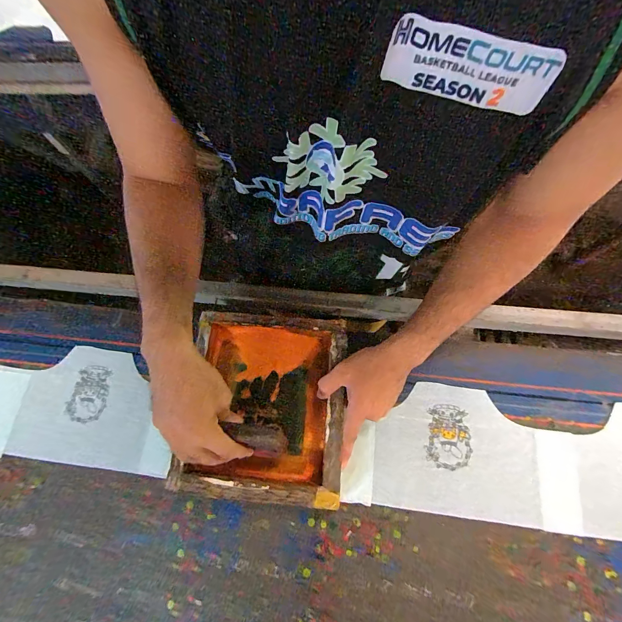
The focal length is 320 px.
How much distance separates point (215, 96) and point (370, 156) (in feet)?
0.446

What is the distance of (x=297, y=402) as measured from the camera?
46.9 centimetres

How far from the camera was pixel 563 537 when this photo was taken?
0.409m

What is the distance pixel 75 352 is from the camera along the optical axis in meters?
0.507

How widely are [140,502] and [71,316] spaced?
35.4cm

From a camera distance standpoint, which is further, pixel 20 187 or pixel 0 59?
pixel 20 187

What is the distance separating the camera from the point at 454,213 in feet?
1.024

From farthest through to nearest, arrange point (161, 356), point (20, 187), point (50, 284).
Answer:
1. point (20, 187)
2. point (50, 284)
3. point (161, 356)

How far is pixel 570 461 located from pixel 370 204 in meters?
0.450

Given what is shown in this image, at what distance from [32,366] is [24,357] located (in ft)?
0.097

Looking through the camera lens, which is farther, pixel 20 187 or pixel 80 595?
pixel 20 187

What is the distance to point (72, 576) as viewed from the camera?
41.4 cm

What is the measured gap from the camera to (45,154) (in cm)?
87.9

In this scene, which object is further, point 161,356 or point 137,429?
point 137,429

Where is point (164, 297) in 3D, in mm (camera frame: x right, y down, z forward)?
(-171, -16, 369)

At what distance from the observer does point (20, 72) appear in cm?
73.7

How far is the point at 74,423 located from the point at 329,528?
39.8cm

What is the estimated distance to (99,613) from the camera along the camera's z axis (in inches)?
15.84

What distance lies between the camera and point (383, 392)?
0.415 meters

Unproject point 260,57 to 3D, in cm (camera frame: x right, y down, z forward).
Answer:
(-4.0, -20.1, 25.0)

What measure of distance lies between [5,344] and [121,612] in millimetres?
439

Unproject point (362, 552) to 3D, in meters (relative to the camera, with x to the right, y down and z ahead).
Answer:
(0.068, 0.316, 0.413)

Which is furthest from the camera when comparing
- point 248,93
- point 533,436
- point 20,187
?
point 20,187
